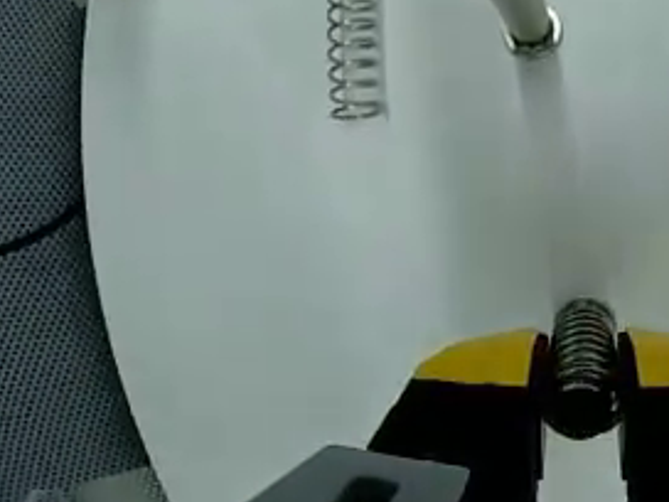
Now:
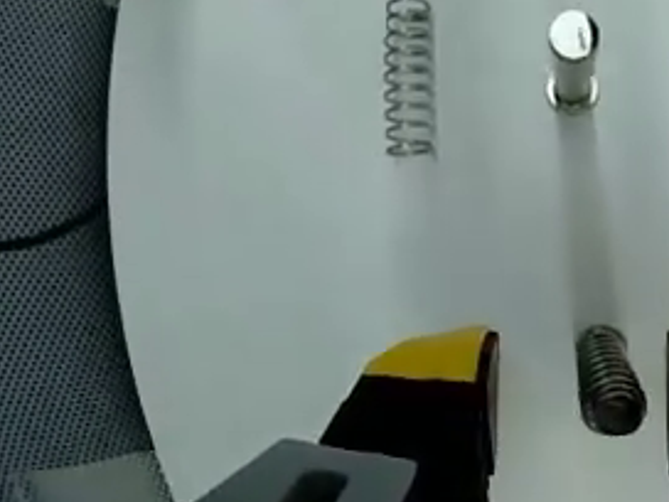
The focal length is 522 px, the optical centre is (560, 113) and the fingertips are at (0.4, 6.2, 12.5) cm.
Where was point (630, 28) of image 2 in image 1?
out of view
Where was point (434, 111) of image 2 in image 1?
[382, 69]
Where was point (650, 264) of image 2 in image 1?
[634, 225]
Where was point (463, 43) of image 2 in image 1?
out of view
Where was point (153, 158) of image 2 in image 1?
[122, 153]
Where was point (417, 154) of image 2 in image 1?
[366, 116]
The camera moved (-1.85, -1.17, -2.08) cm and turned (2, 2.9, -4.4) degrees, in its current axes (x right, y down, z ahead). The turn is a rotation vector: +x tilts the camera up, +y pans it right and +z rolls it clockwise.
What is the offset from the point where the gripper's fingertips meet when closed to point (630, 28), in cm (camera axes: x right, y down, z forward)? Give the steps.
In image 1: out of view, so can't triangulate
Depth by eye ≈ 17.8 cm
Right of the camera = (x − centre x) × depth / focal length = (630 − 560) × 17.8 / 522 = 2.4 cm
Down from the camera = (y − centre y) × depth / focal length = (28 − 113) × 17.8 / 522 = -2.9 cm
Offset = (right, down, depth) − fingertips = (2.4, -2.9, 17.8) − (0.4, 6.2, 12.5) = (2.0, -9.1, 5.3) cm
Between the fingers? no
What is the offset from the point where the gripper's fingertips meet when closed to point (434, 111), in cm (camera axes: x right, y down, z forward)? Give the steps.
In image 1: (382, 69)
Lens distortion: small
Corrected for the turn = (382, 69) rotated by (-2, -2.9, 4.4) degrees = (356, 72)
Disparity in x = 356 − 434 = -78 px
Pixels from centre = 356 − 560 = -204 px
Depth = (focal length × move right − pixels from centre × move ahead) / disparity = (522 × (-1.85) − (-204) × (-2.08)) / (-78) = (-965.7 − 424.32) / (-78) = -1390.02 / (-78) = 17.8 cm
Right of the camera = (x − centre x) × depth / focal length = (434 − 560) × 17.8 / 522 = -4.3 cm
Down from the camera = (y − centre y) × depth / focal length = (111 − 113) × 17.8 / 522 = -0.1 cm
Offset = (right, down, depth) − fingertips = (-4.3, -0.1, 17.8) − (0.4, 6.2, 12.5) = (-4.7, -6.3, 5.3) cm
Between the fingers? no
